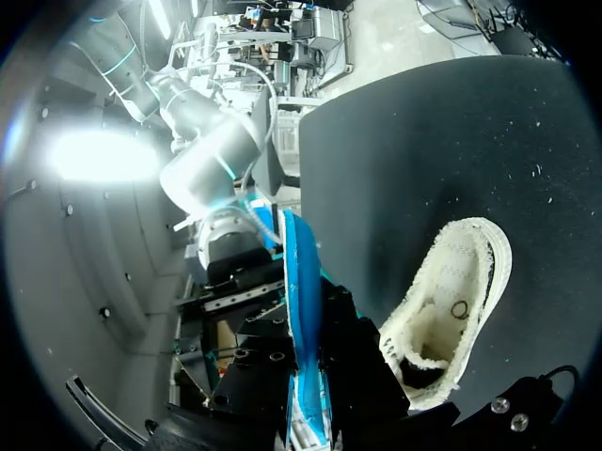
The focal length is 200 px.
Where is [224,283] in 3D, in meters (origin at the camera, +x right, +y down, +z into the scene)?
(-0.072, 0.045, 0.160)

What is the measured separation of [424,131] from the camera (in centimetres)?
17.0

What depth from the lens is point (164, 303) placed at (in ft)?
9.817

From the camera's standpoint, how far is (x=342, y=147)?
1.108 ft

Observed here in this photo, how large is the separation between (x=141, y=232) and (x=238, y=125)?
13.848ft

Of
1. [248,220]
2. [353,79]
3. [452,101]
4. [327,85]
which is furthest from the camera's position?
[327,85]

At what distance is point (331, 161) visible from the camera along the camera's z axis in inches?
15.20

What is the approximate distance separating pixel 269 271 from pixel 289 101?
45.97 inches

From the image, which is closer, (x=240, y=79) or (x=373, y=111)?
(x=373, y=111)

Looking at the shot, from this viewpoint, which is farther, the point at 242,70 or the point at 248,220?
the point at 242,70

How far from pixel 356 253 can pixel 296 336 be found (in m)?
0.291

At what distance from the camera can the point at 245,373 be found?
59mm

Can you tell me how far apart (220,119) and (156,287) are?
14.566 ft

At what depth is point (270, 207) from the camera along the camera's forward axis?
1289 millimetres

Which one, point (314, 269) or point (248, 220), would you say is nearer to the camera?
point (314, 269)

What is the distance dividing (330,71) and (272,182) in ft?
4.061

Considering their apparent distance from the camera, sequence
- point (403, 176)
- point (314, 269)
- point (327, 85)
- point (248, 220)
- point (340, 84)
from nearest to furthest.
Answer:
point (314, 269)
point (403, 176)
point (248, 220)
point (340, 84)
point (327, 85)

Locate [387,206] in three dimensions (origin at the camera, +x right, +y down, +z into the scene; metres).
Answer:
(0.111, -0.035, 0.259)

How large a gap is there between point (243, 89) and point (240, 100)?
0.894 ft

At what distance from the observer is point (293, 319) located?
0.079m

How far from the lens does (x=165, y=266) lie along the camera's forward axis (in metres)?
3.864

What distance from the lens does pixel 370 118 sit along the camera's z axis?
250 millimetres

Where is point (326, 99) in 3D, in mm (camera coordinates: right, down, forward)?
(198, -1317, 1654)
